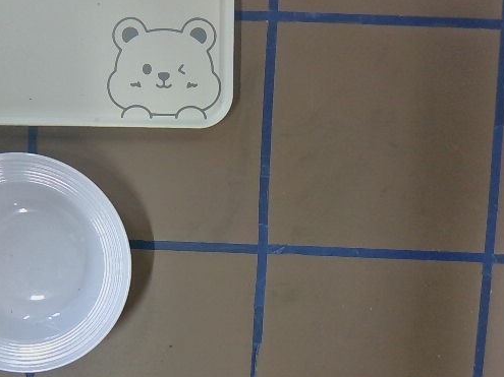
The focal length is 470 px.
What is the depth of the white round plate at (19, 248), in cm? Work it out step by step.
Actual size ≈ 22.1 cm
Opposite edges: (20, 153), (20, 371)
Size in the image = 371 − 153 = 218 px
Distance = focal length × actual size ÷ size in the image = 470 × 22.1 ÷ 218 = 47.6 cm
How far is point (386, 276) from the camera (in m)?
0.50
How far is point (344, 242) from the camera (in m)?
0.50
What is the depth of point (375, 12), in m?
0.48
